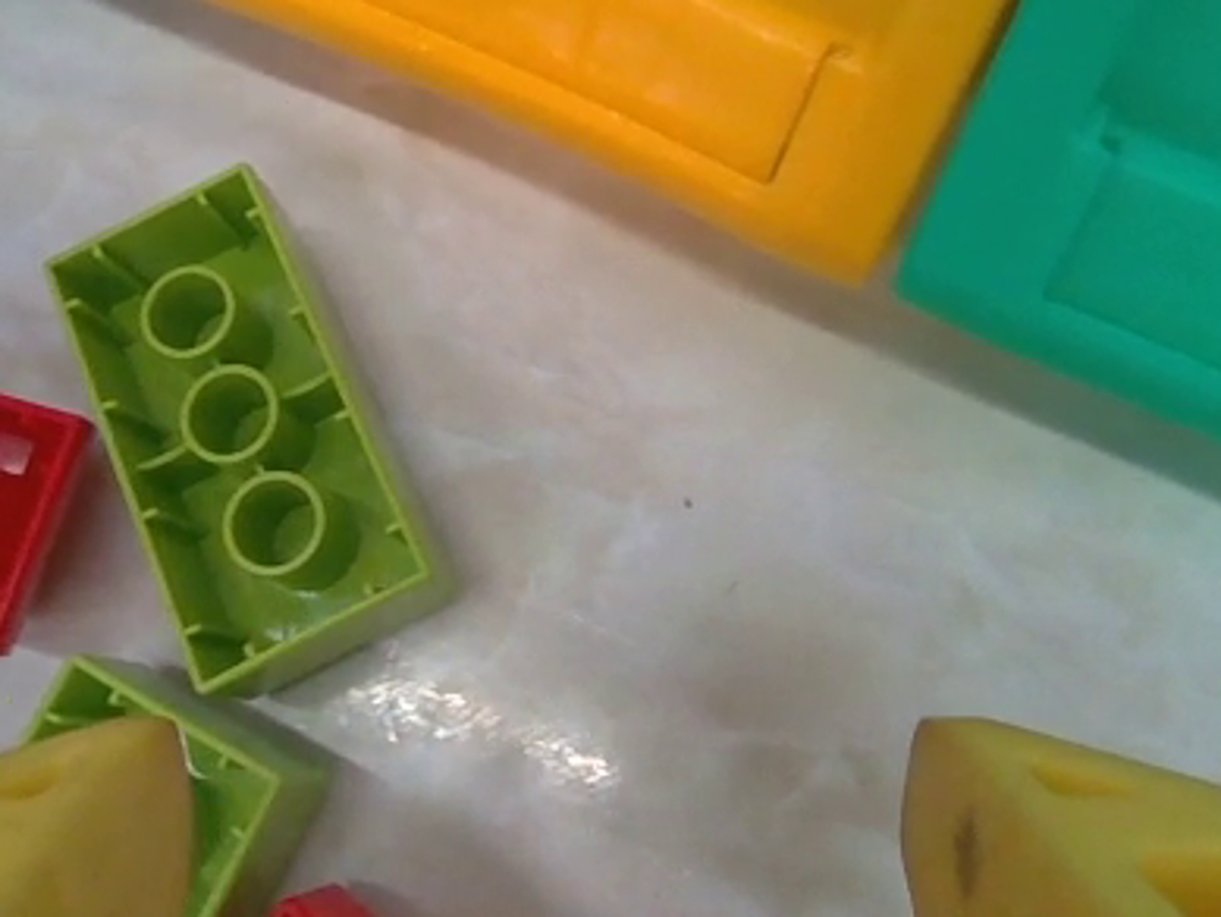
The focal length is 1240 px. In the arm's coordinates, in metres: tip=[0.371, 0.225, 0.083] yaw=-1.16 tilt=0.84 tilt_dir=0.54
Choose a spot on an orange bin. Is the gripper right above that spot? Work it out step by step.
Orange bin: pixel (723, 1)
Spot straight below the gripper: (625, 789)
Gap right in the picture ≈ 0.019 m
Gap up in the picture ≈ 0.086 m
Picture right, in the arm's axes = (cos(yaw), sin(yaw)) = (cos(-1.16), sin(-1.16)) = (0.399, -0.917)
Picture up, in the arm's axes = (-sin(yaw), cos(yaw)) = (0.917, 0.399)
Move = gap right × picture right + gap up × picture up = 0.019 × (0.399, -0.917) + 0.086 × (0.917, 0.399) = (0.086, 0.017) m
New position = tip + move = (0.371, 0.225) + (0.086, 0.017) = (0.457, 0.242) m
Length of the move = √(0.086² + 0.017²) = 0.088 m
Lined up (within 0.02 m)? 0.088 ≥ 0.02, so no
